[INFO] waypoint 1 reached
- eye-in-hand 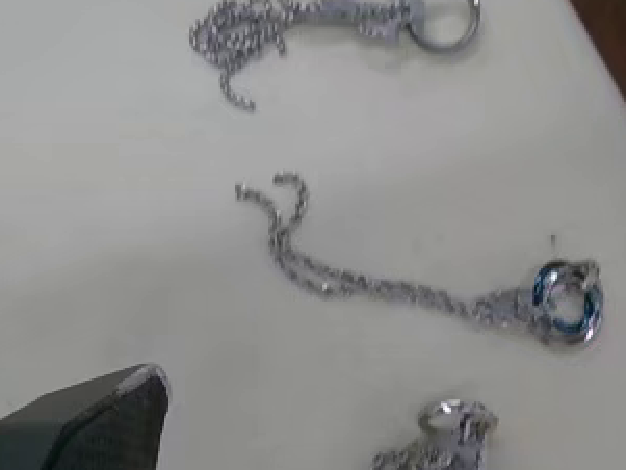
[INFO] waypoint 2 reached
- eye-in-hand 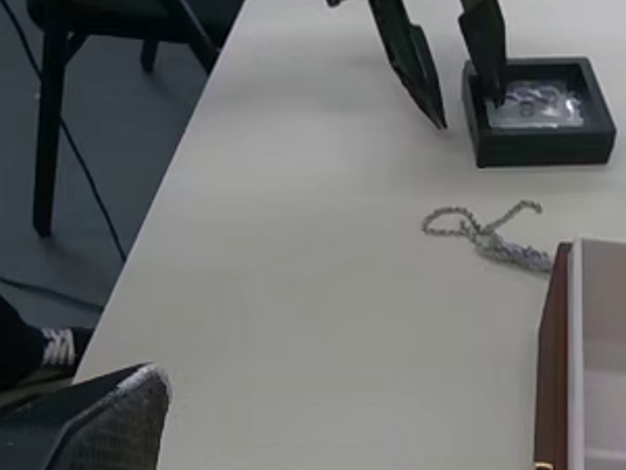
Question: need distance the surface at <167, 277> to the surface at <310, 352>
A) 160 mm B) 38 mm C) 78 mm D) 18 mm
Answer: C

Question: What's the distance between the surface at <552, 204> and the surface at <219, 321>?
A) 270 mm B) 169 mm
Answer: B

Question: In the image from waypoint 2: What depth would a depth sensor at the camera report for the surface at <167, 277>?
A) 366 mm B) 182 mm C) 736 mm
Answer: A

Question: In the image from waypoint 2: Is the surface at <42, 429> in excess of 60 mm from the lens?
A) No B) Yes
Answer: B

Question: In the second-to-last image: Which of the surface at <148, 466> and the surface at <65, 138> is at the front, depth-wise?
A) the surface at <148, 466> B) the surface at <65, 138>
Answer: A

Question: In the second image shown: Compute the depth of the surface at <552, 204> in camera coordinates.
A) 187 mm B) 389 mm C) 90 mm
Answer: B

